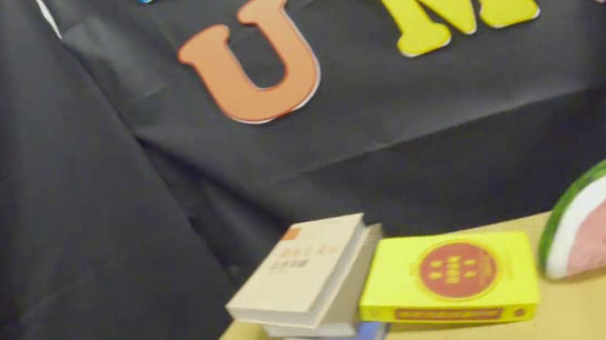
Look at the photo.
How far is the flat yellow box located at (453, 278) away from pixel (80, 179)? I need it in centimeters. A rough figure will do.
95 centimeters.
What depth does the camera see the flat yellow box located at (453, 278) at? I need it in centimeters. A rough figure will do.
48 centimeters.
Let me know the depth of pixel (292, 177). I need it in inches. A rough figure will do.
36 inches.
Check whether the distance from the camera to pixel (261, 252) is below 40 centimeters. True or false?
False.
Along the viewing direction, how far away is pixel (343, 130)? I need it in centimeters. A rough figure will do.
83 centimeters.
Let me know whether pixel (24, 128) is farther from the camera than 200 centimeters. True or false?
False.
